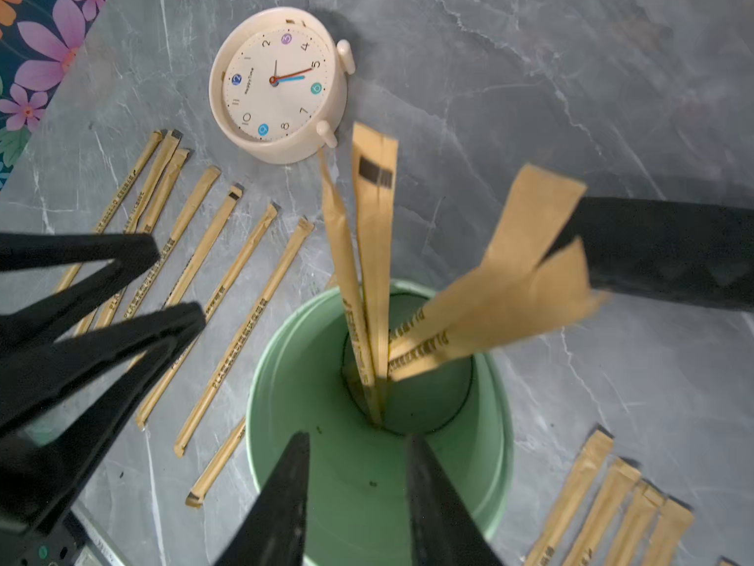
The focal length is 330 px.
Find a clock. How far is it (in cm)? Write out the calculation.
Position in the image: (281, 68)
Opposite edges: (211, 69), (345, 100)
Apparent size = sqrt((345 - 211)**2 + (100 - 69)**2) = 138 px
Real size ~ 12.9 cm
Distance = focal length * real size / apparent size = 330 * 12.9 / 138 = 30.8 cm
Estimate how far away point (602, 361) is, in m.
0.24
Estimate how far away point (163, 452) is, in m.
0.32
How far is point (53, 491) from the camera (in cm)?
10.4
